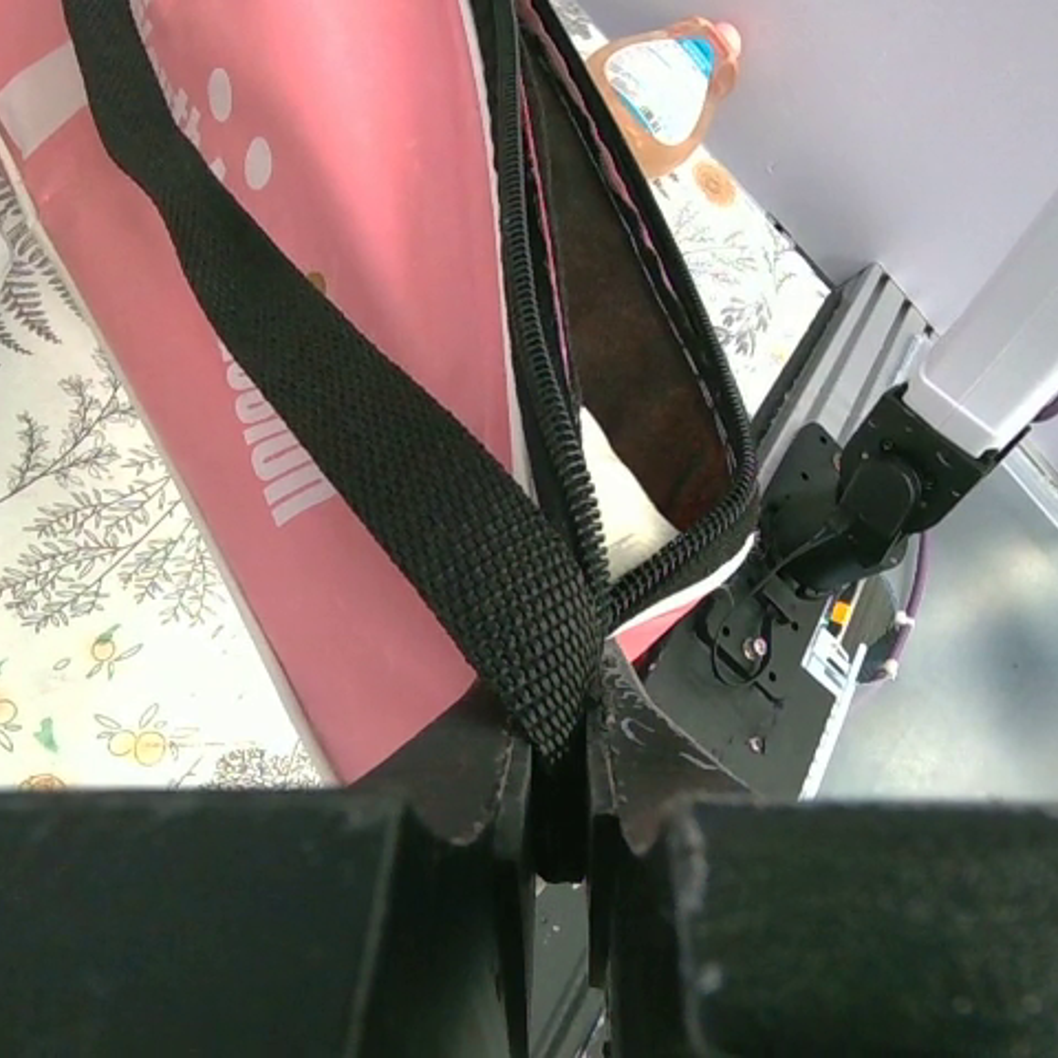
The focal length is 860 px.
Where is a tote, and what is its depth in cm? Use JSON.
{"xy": [360, 236], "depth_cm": 16.1}
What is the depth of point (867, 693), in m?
0.55
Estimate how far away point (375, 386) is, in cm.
12.2
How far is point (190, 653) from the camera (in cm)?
34.5
